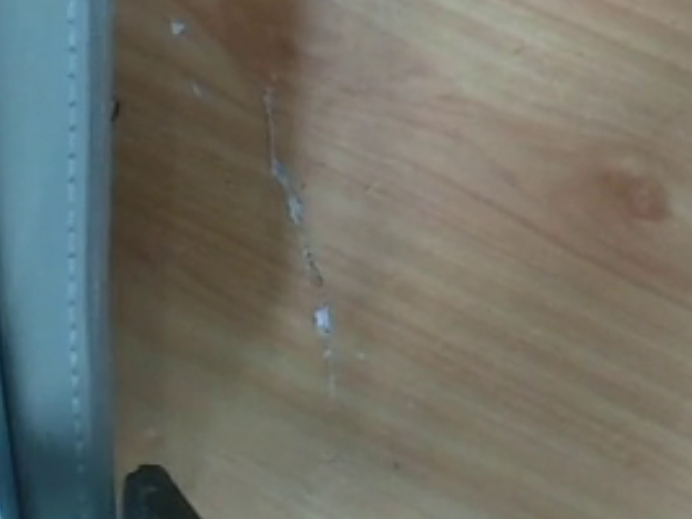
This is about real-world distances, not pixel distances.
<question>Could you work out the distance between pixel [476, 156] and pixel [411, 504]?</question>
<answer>5 cm.</answer>
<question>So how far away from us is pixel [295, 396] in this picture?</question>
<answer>16 cm.</answer>
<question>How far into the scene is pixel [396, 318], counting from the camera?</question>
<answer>16 cm.</answer>
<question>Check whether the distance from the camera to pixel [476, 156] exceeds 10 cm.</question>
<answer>Yes.</answer>
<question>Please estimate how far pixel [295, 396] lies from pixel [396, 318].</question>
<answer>2 cm.</answer>
